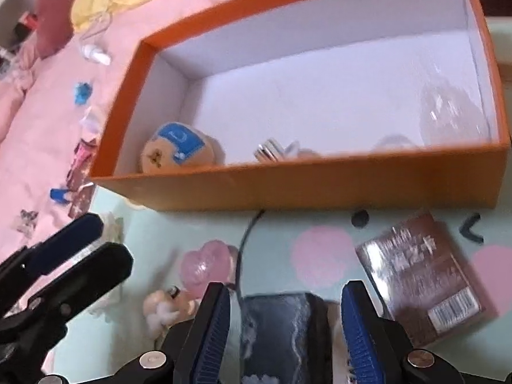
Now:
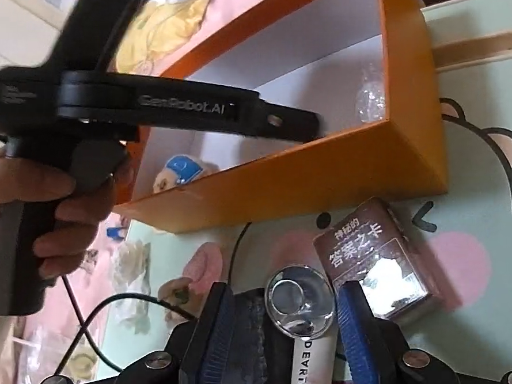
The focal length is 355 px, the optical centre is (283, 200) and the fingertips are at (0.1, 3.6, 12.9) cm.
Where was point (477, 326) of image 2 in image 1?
out of view
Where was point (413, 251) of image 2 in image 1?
[464, 265]
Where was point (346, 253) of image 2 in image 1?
[397, 265]
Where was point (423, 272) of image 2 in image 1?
[475, 287]
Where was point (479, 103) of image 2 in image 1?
out of view
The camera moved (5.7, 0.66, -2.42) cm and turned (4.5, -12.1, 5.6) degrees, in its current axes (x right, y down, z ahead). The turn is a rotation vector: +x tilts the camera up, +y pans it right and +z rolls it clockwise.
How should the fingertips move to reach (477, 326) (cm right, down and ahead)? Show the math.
Match in image 1: out of view, so can't triangulate
Depth ~ 11.9 cm
Right of the camera ~ 7.7 cm
Down from the camera ~ 5.0 cm
From the fingertips = (right, down, depth) - fingertips = (7.7, 5.0, 11.9) - (0.1, 3.6, 12.9) = (7.6, 1.4, -1.0) cm
Between the fingers? no
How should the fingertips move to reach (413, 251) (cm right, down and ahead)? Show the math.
Match in image 1: (464, 265)
Lens distortion: too large to triangulate
Depth ~ 14.2 cm
Right of the camera ~ 5.5 cm
Down from the camera ~ 2.1 cm
From the fingertips = (right, down, depth) - fingertips = (5.5, 2.1, 14.2) - (0.1, 3.6, 12.9) = (5.4, -1.5, 1.3) cm
Between the fingers? no
